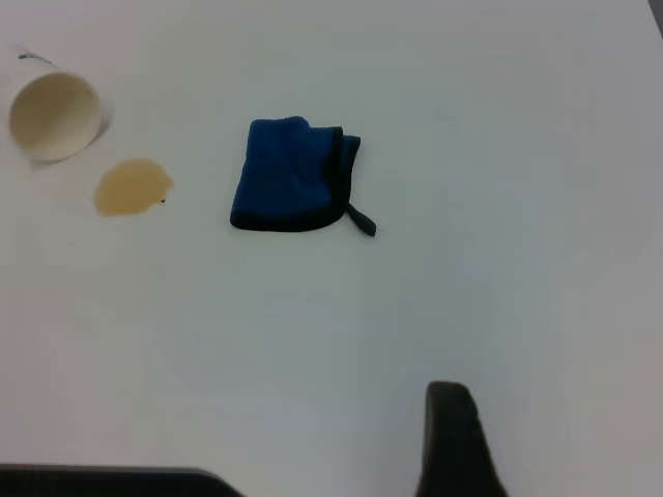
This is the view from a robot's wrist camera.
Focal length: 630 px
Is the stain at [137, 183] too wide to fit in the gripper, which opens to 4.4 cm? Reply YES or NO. YES
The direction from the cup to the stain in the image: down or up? down
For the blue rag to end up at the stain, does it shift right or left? left
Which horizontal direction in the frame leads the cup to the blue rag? right
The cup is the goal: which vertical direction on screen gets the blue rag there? up
